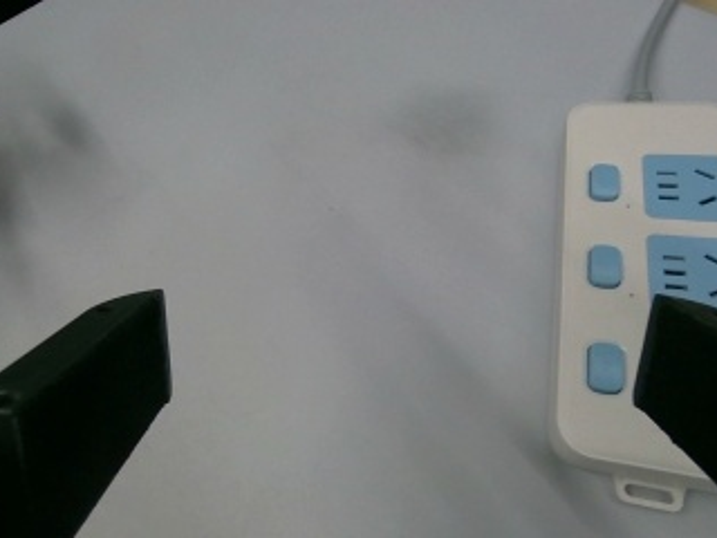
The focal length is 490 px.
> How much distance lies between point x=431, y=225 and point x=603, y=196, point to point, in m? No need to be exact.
0.08 m
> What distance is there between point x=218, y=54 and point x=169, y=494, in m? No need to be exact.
0.30 m
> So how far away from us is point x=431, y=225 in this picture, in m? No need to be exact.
0.25 m
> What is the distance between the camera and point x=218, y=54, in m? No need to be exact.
0.37 m
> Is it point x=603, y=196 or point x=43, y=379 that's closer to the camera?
Point x=43, y=379
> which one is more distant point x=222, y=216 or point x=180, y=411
Point x=222, y=216
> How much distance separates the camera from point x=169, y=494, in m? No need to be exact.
0.22 m
